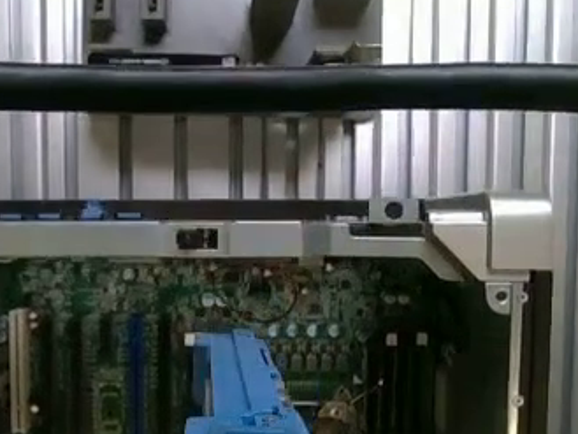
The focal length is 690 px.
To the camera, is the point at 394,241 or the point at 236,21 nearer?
the point at 394,241

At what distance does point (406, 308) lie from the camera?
1.612 feet

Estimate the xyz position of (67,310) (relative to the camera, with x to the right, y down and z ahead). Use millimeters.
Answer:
(-155, 65, 468)

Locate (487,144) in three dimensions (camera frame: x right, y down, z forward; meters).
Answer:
(0.139, -0.050, 0.518)

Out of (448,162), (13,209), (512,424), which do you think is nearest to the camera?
(512,424)

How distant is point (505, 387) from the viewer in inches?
13.78

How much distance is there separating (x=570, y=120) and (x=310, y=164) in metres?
0.187

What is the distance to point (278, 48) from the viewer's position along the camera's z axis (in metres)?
0.495

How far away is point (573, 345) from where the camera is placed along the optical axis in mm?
522

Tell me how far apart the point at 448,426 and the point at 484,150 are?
0.195 meters

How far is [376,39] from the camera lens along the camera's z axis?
507 millimetres

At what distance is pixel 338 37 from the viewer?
0.502m

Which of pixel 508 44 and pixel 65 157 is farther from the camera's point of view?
pixel 508 44

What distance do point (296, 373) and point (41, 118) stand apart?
0.843 ft

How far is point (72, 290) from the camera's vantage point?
469 millimetres

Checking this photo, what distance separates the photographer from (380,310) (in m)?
0.491

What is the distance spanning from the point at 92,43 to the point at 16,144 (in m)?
0.090

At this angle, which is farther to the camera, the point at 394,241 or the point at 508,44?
the point at 508,44

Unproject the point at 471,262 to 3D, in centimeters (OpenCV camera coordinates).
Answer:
(8.7, 2.3, 34.4)

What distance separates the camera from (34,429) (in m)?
0.465

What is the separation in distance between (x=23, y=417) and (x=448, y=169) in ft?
1.139

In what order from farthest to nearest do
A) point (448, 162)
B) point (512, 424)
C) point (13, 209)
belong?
point (448, 162)
point (13, 209)
point (512, 424)

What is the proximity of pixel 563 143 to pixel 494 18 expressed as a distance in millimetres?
101
